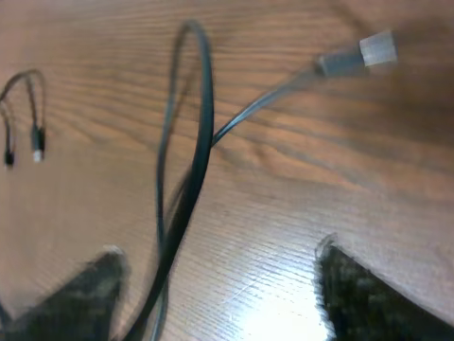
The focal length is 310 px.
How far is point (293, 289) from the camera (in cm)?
20.5
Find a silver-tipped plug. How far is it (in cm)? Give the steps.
Pixel: (373, 52)
Edges: (352, 46), (361, 72)
Apparent size = √((361 − 352)² + (72 − 46)²) = 28 px
Physical size ≈ 1.9 cm
Depth = focal length × physical size ÷ apparent size = 310 × 1.9 ÷ 28 = 21.0 cm
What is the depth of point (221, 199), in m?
0.24
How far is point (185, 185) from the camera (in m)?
0.26
